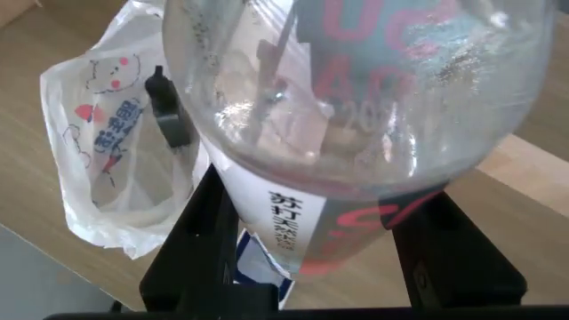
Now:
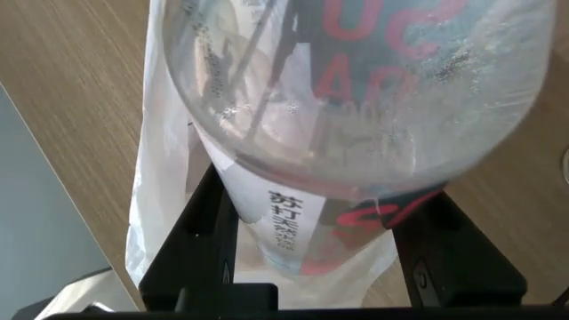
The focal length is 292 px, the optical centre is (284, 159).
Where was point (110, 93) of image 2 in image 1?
[21, 168]
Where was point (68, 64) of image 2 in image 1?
out of view
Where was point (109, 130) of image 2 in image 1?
[29, 190]
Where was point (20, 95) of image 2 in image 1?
out of view
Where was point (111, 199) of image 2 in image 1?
[44, 230]
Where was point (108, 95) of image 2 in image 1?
[20, 169]
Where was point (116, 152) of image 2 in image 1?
[38, 202]
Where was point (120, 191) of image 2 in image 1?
[49, 224]
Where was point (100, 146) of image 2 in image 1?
[25, 202]
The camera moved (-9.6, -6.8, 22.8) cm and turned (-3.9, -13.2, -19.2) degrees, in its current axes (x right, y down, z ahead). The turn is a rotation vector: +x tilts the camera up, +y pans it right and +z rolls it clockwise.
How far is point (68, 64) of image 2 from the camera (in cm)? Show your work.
Match in image 1: out of view, so can't triangulate
Depth by eye ≈ 31.1 cm
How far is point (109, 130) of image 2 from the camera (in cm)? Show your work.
Match in image 1: (29, 190)
Lens distortion: small
Without the rotation = (29, 190) rotated by (3.9, 13.2, 19.2) degrees = (134, 104)
Disparity in y = 104 - 130 = -26 px
Pixels from centre = 104 - 159 = -55 px
Depth = (focal length × move down - pixels from centre × move ahead) / disparity = (292 × (-6.8) - (-55) × 22.8) / (-26) = (-1985.6 - (-1254)) / (-26) = -731.6 / (-26) = 28.1 cm
